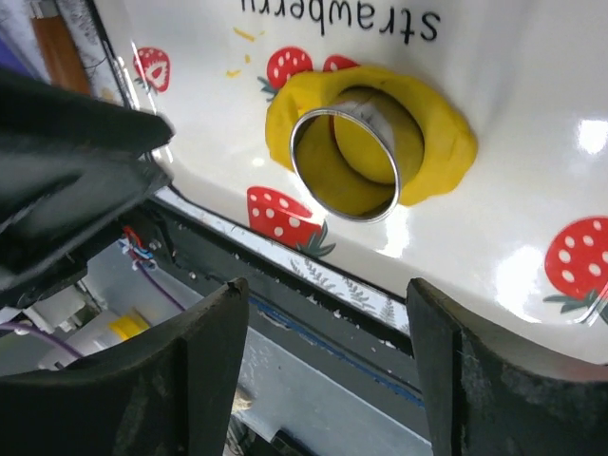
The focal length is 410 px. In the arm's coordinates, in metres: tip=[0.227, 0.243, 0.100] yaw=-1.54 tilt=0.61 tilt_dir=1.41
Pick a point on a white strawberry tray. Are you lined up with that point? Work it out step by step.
White strawberry tray: pixel (567, 241)
Spot straight below the gripper: (427, 169)
Gap right in the image: about 0.069 m
Gap up in the image: about -0.018 m
Image right, in the arm's axes = (cos(yaw), sin(yaw)) = (cos(-1.54), sin(-1.54)) = (0.031, -1.000)
Image up, in the arm's axes = (-sin(yaw), cos(yaw)) = (1.000, 0.031)
Move = gap right * image right + gap up * image up = 0.069 * (0.031, -1.000) + (-0.018) * (1.000, 0.031) = (-0.016, -0.070) m
Target = tip + move = (0.227, 0.243) + (-0.016, -0.070) = (0.211, 0.173) m
Distance to move = sqrt((-0.016)^2 + (-0.070)^2) = 0.072 m
Lined up (within 0.02 m)? 0.072 >= 0.02, so no
